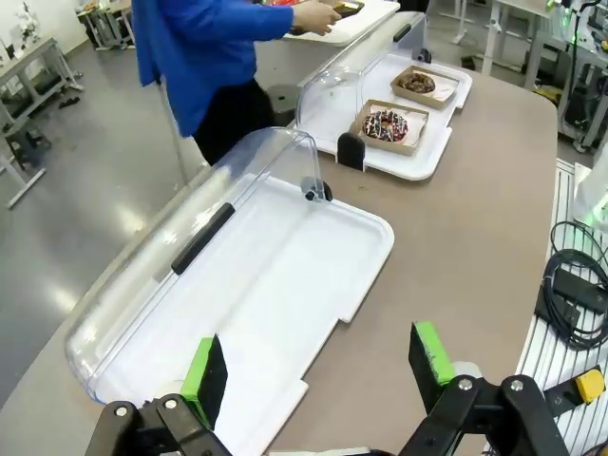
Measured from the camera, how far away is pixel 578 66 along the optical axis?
4.650 ft

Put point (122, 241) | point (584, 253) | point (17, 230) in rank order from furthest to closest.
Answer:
1. point (17, 230)
2. point (122, 241)
3. point (584, 253)

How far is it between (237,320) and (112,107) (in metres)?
3.206

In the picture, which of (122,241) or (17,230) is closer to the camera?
(122,241)

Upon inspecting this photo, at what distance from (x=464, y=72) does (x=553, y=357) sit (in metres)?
0.769

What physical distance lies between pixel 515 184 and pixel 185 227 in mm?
596

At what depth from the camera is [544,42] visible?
1.490m

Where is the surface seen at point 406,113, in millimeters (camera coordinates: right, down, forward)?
(223, -259, 696)

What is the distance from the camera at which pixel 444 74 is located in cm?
78.8

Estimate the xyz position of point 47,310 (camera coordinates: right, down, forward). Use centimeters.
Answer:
(-150.3, 45.7, 159.3)

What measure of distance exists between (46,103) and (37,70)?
67.7 centimetres

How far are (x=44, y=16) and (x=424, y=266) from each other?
573.6cm

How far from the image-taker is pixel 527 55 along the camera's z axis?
2.295 meters

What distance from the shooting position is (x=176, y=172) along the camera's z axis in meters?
2.104

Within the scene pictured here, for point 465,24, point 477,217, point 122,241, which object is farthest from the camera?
point 465,24

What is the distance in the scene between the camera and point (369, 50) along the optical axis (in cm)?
56.7

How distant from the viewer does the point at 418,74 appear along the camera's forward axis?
2.524 ft

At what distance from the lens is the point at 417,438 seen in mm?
73

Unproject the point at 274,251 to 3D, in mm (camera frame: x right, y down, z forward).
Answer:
(-48, 30, 556)

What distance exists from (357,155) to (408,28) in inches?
12.55

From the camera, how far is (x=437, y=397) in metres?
0.098

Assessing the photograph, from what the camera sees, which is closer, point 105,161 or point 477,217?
point 477,217

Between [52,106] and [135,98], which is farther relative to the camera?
[52,106]
